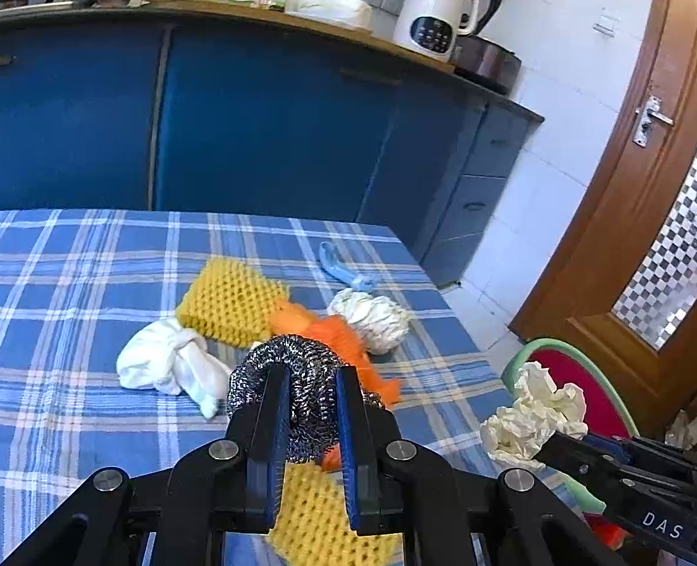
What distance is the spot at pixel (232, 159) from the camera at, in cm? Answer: 55.9 centimetres
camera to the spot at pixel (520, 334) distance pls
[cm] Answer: 139.4 centimetres
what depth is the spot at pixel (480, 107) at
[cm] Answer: 91.7 centimetres
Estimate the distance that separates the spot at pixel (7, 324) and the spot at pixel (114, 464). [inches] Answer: 6.4 inches
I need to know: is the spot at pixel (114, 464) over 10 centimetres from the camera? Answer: Yes
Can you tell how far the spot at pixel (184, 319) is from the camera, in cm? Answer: 28.4 centimetres
